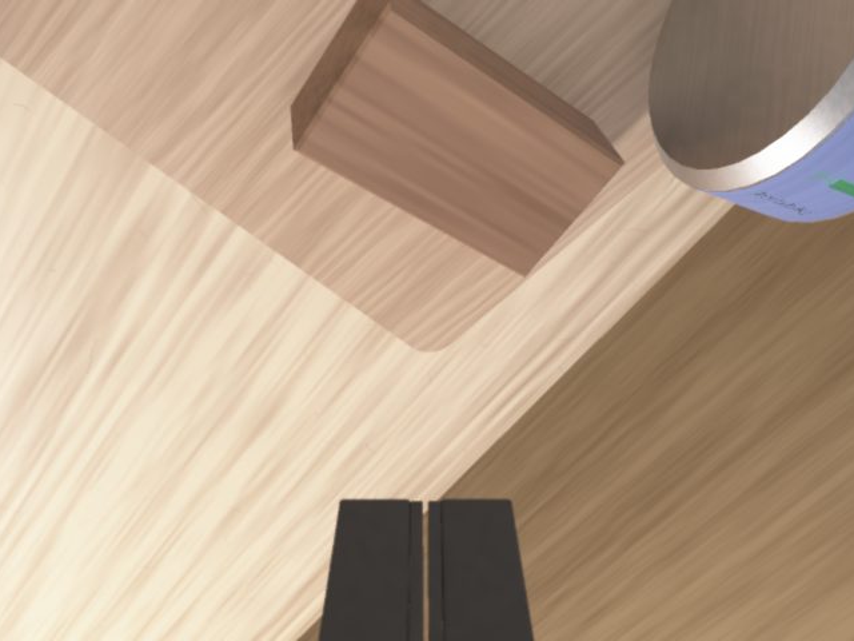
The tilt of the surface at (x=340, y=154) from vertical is 90 degrees.
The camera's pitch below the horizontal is 52 degrees.
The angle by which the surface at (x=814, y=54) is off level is 90 degrees.
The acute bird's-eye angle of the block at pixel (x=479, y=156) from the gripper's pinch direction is 36 degrees.
